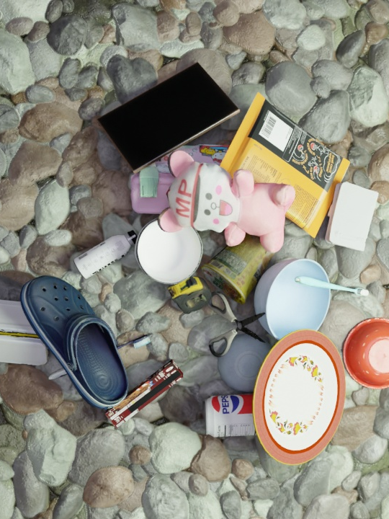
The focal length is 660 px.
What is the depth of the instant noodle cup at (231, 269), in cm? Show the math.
Opposite edges: (254, 236), (219, 291)
Actual span across the line of sight ≈ 11.3 cm
Apparent span = √((254 − 219)² + (291 − 236)²) = 65 px
Distance from the camera = focal length × actual span / apparent span = 660 × 11.3 / 65 = 114.7 cm
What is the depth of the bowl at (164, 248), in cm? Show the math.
Opposite edges: (135, 251), (203, 251)
Actual span across the line of sight ≈ 11.6 cm
Apparent span = 203 − 135 = 68 px
Distance from the camera = focal length × actual span / apparent span = 660 × 11.6 / 68 = 112.6 cm
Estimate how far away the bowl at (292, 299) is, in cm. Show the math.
Opposite edges: (283, 260), (282, 337)
Actual span across the line of sight ≈ 13.5 cm
Apparent span = √((283 − 282)² + (337 − 260)²) = 77 px
Distance from the camera = focal length × actual span / apparent span = 660 × 13.5 / 77 = 115.7 cm
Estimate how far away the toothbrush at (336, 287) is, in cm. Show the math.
Opposite edges: (295, 278), (369, 294)
Actual span across the line of sight ≈ 13.2 cm
Apparent span = √((369 − 295)² + (294 − 278)²) = 76 px
Distance from the camera = focal length × actual span / apparent span = 660 × 13.2 / 76 = 114.6 cm
